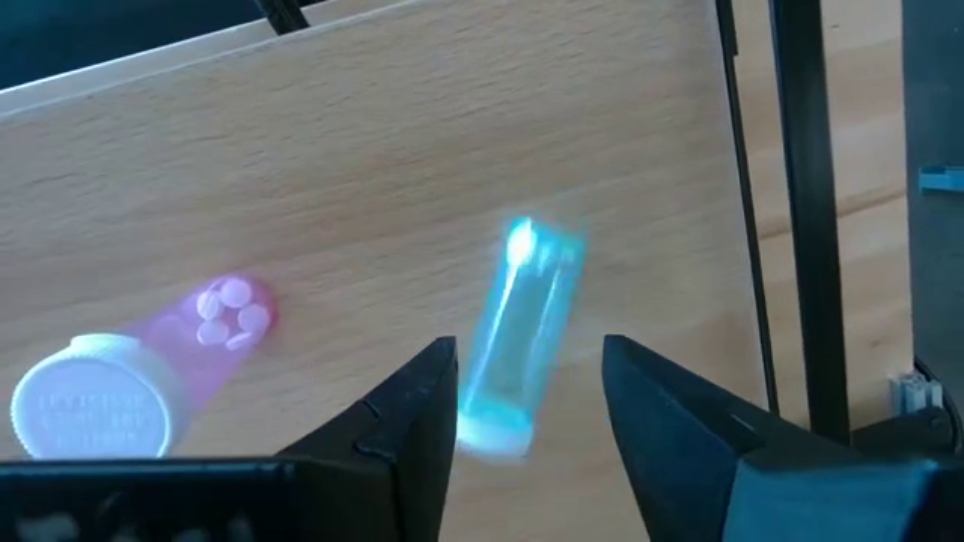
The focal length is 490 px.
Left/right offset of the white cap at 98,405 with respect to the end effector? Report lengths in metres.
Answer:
Left 0.080 m
